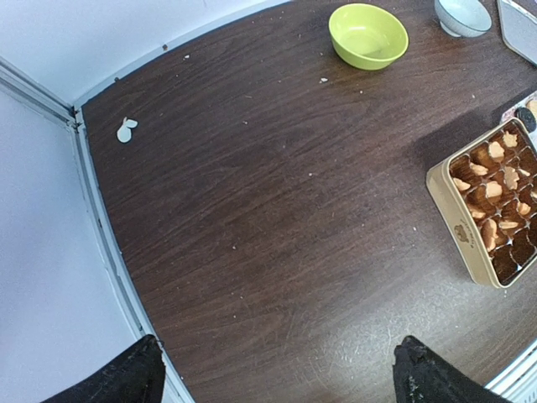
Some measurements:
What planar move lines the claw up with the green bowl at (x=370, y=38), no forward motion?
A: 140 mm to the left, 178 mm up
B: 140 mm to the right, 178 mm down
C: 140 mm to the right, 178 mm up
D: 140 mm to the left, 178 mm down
C
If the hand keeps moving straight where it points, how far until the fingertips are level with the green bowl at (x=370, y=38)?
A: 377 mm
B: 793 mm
A
